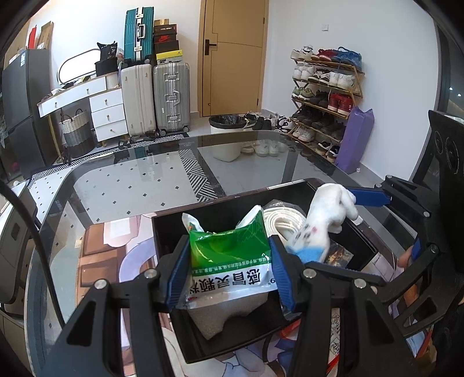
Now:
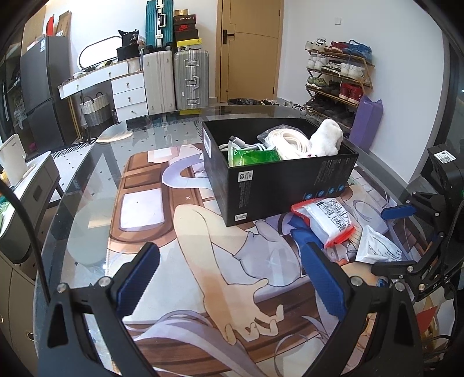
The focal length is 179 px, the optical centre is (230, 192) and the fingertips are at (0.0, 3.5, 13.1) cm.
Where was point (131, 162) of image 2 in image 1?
[86, 242]
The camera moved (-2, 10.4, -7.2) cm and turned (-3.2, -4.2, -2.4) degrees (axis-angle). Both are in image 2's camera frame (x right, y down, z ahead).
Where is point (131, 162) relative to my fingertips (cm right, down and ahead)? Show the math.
Same point in image 1: (86, 242)
Lens distortion: too large to triangulate
Estimated depth ~ 27.6 cm
Right of the camera ~ -17.4 cm
Down from the camera ~ -5.3 cm
Offset = (right, down, depth) - fingertips = (-17.4, -5.3, 27.6) - (0.0, 3.5, 13.1) = (-17.4, -8.8, 14.5) cm
If I closed now, would that point be between the fingertips? no
